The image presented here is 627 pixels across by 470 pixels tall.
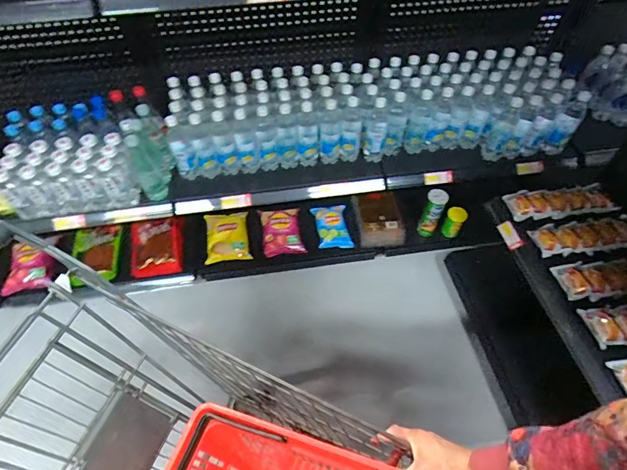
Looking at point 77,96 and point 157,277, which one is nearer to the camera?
point 77,96

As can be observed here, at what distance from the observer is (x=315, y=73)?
4.176 feet

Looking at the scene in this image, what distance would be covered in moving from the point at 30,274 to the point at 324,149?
1073 mm

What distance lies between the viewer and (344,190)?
4.335 ft

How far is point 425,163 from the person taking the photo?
4.324ft

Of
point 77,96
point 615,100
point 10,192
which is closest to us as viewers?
point 10,192

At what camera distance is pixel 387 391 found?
1341 mm

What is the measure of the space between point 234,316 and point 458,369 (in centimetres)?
81.5

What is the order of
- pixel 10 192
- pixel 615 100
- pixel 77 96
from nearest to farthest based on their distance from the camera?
pixel 10 192
pixel 77 96
pixel 615 100

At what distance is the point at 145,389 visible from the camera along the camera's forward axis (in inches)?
27.57

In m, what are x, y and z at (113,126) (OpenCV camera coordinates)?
(-0.601, -0.324, 1.182)

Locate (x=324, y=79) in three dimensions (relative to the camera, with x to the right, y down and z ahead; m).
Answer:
(0.036, -0.497, 1.261)

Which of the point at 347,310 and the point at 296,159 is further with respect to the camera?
the point at 347,310

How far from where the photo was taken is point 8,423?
0.518 m

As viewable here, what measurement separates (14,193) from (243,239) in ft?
2.252

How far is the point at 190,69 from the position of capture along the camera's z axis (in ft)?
3.914

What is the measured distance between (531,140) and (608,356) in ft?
2.330

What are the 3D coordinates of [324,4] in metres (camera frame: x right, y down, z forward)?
(0.031, -0.656, 1.120)

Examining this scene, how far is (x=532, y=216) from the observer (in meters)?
1.172

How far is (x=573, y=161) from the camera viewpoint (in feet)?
4.421

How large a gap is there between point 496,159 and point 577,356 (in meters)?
0.663

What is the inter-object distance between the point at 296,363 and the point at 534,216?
37.98 inches

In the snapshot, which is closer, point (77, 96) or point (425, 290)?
point (77, 96)
